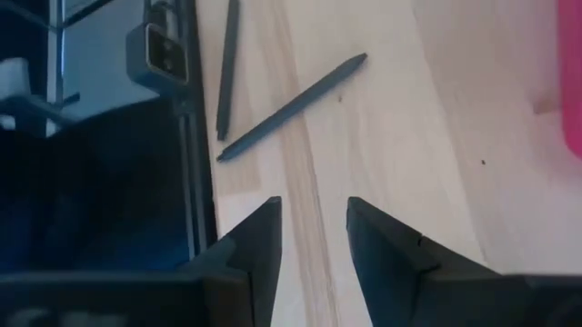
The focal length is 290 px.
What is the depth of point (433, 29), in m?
0.20
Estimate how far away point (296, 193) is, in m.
0.23
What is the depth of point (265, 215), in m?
0.08
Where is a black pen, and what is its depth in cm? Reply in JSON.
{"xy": [348, 67], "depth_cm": 22.4}
